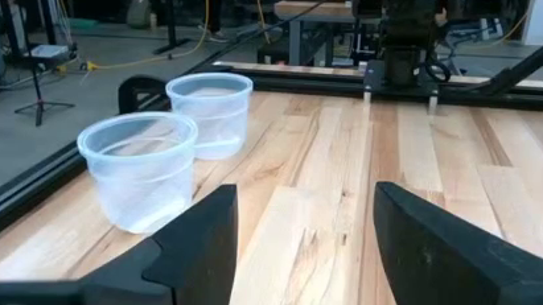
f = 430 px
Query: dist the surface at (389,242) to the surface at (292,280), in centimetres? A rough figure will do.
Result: Approx. 26 cm
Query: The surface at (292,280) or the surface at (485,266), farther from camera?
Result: The surface at (292,280)
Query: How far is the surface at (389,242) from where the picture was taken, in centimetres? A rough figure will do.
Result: Approx. 10 cm
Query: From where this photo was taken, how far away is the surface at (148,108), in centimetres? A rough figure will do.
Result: Approx. 65 cm
